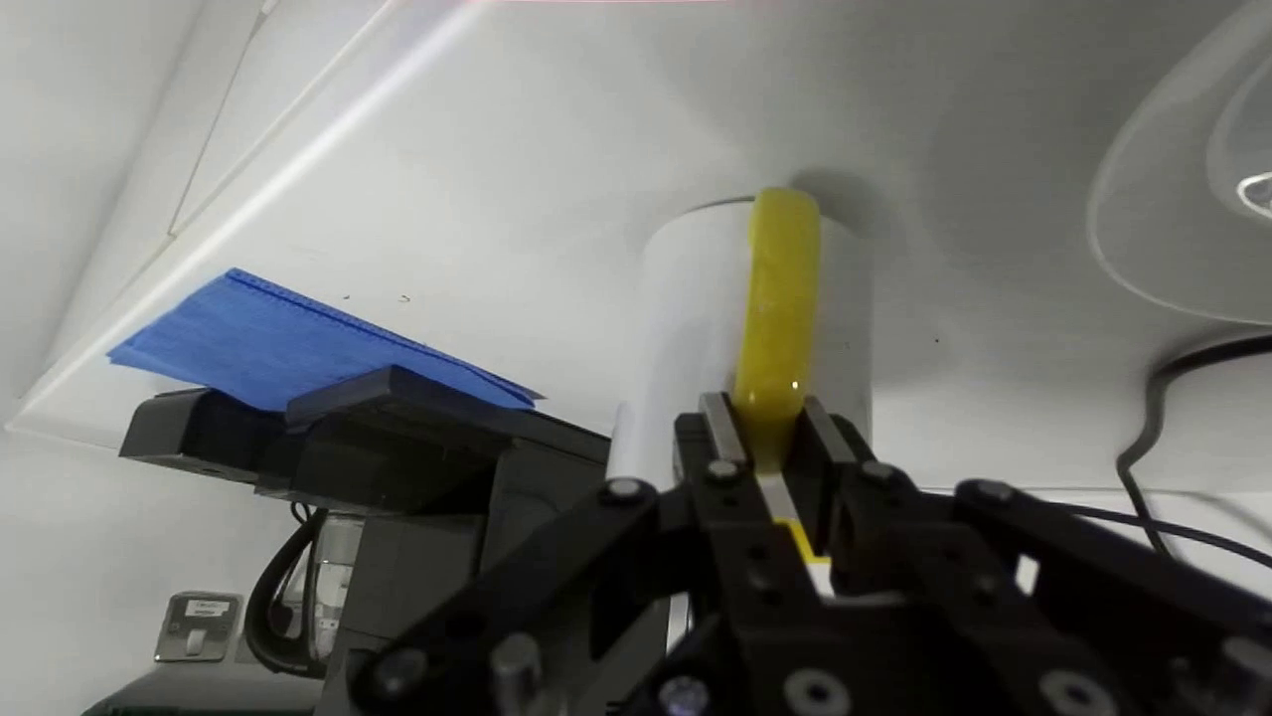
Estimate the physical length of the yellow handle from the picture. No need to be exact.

3 inches

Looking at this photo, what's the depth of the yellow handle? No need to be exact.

6 inches

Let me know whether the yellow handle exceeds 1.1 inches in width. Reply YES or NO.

NO

